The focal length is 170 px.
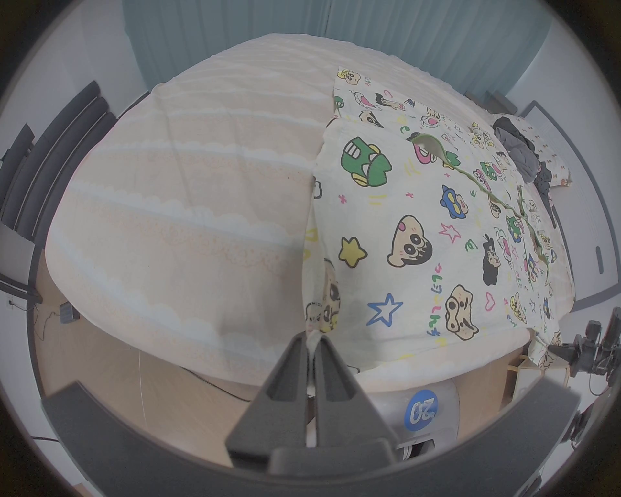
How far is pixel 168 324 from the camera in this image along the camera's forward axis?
0.298ft

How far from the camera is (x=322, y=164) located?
0.444ft

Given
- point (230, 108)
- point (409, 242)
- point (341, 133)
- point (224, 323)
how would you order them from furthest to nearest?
point (230, 108) > point (341, 133) > point (409, 242) > point (224, 323)

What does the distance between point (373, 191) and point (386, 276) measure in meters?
0.068

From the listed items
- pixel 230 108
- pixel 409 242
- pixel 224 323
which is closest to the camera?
pixel 224 323

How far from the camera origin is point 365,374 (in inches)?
3.91

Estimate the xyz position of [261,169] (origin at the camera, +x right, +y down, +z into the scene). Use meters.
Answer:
(-0.043, -0.069, 0.138)

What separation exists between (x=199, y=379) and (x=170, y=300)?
6.1cm

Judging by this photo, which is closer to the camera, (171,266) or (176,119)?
(171,266)

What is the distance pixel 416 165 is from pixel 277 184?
0.456ft

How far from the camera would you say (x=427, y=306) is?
110 mm

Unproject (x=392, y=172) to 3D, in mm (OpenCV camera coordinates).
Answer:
(75, -69, 135)

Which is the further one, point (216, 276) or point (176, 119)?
point (176, 119)

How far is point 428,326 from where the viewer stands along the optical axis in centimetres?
10.6

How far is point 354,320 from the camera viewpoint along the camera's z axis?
0.098 metres

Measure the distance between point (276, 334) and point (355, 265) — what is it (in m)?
0.068

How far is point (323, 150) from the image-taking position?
0.465ft

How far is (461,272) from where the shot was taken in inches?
4.66

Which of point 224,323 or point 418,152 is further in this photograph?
point 418,152

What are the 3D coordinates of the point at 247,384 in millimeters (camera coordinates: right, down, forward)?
(-42, 94, 91)

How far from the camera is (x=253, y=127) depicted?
15.8 cm

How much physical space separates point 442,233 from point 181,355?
0.765ft

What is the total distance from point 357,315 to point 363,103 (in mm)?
291
